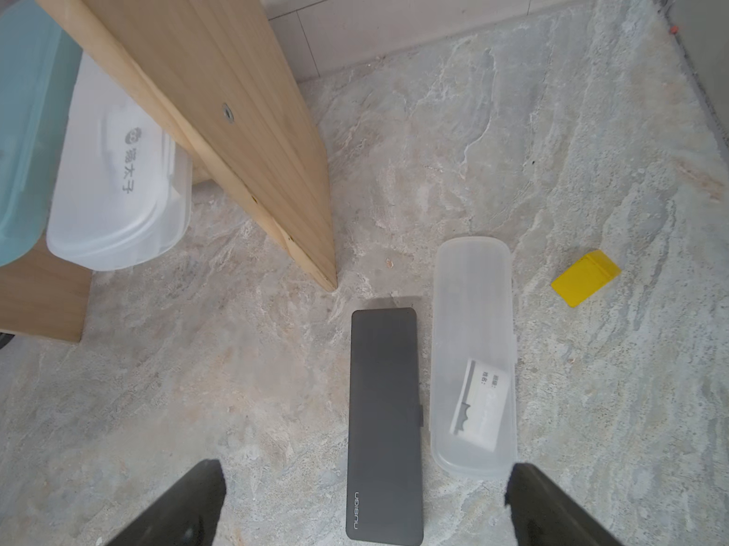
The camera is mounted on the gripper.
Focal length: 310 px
<question>Suppose a check flags an error unless the small yellow block @ 593,271 sits right of the gripper from the camera's view. Would the check pass?
A: no
B: yes</question>
<answer>B</answer>
<question>If a wipe transition reveals the image starting from the left edge, is the gripper revealed after or before the small yellow block @ 593,271?
A: after
B: before</question>
<answer>B</answer>
